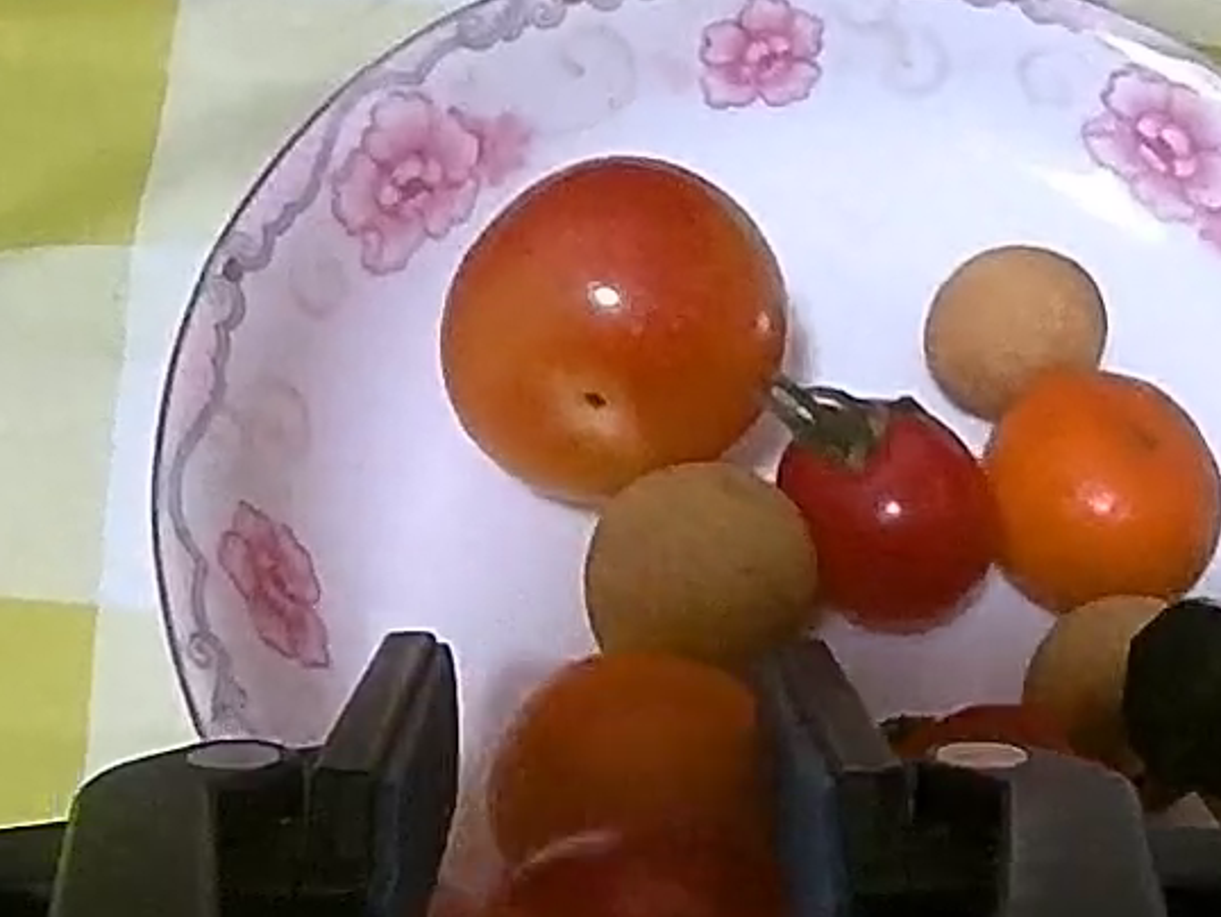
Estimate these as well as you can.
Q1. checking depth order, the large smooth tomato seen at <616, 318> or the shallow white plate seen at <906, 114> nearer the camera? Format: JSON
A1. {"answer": "large smooth tomato"}

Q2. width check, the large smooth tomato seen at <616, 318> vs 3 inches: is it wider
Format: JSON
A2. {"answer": false}

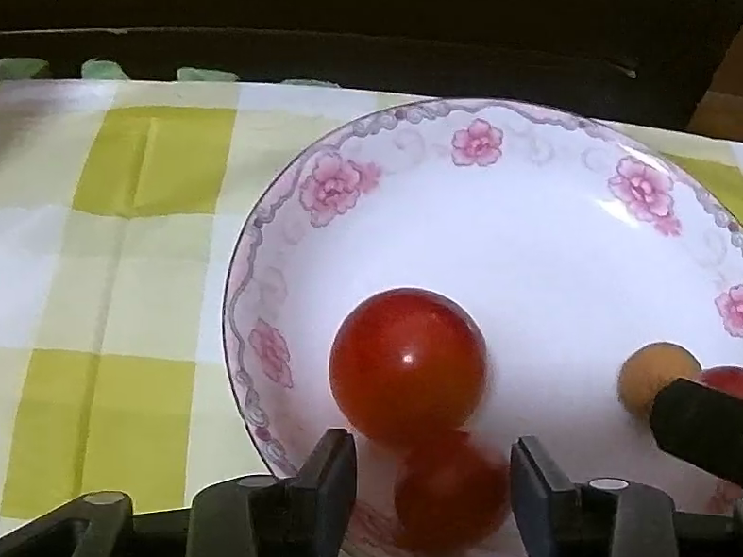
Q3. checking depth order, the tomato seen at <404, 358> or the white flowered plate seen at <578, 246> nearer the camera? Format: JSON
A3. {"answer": "tomato"}

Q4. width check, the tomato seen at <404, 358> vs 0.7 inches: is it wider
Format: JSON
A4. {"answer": true}

